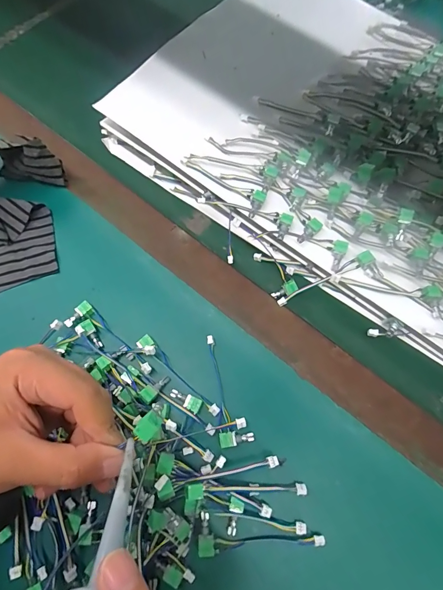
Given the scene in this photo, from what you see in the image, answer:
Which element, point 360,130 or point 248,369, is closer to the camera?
point 248,369

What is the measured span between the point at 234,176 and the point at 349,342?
8.01 inches

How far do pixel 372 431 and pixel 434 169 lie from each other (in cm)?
26.0

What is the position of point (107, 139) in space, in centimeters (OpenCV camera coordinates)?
(-13.8, -18.9, 42.0)

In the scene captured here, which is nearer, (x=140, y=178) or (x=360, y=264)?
(x=360, y=264)

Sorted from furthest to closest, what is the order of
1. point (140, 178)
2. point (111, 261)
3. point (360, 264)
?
point (140, 178)
point (111, 261)
point (360, 264)

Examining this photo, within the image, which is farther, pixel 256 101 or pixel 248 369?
pixel 256 101

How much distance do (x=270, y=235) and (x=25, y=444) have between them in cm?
25.6

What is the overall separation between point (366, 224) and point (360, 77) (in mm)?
191

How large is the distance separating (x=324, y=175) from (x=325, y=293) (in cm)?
11.7

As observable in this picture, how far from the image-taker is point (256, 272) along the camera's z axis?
0.368 meters

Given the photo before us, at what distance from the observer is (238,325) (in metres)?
0.328

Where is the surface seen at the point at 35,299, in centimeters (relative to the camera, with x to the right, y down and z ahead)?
(-18.7, 0.4, 34.7)

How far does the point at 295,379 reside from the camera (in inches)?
12.09

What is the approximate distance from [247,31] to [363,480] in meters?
0.496

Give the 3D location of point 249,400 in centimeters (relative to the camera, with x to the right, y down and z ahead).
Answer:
(2.5, 9.2, 30.2)

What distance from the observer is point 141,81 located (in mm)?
393

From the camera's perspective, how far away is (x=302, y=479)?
279mm

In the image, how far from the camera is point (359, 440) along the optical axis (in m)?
0.289

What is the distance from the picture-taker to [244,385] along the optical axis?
1.008 ft

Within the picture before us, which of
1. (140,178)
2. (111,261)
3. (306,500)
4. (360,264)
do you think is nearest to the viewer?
(306,500)

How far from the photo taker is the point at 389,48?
0.410 meters

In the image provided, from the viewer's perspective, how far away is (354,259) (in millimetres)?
322
